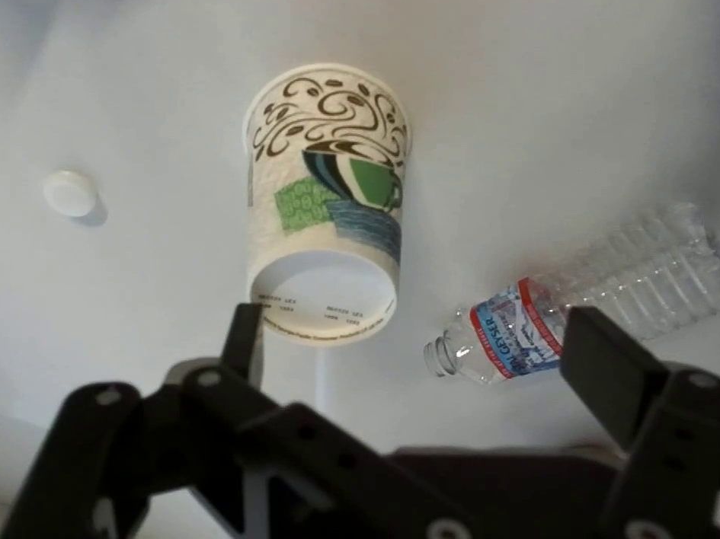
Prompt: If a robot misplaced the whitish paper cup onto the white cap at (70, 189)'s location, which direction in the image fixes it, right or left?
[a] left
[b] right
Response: b

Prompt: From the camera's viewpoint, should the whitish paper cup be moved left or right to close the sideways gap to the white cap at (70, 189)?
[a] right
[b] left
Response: b

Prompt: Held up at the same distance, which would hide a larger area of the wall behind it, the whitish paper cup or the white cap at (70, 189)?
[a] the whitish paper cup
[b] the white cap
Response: a

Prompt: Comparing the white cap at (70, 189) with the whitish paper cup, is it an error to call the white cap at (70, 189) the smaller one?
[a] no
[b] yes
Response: a

